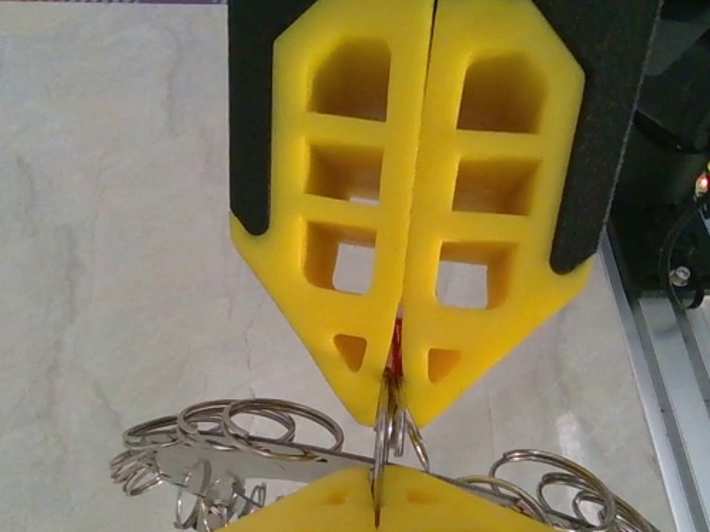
I wonder if point x=615, y=169 is further away from the camera than point x=273, y=367. (Y/N) Answer: N.
Tell me the distance from the camera to point x=225, y=153. Roughly is fine. Spell it out. Answer: Eighteen inches.
How distant is point x=546, y=14 from point x=7, y=308? Roughly is fine. Spell it out. Answer: Sixteen inches.
Where along the depth axis is point x=546, y=14, counting from the camera? Roughly is fine. Spell it out. Answer: Three inches.
Where along the depth axis is point x=7, y=308, counting from the camera? Roughly is fine. Spell it out. Answer: Fifteen inches.
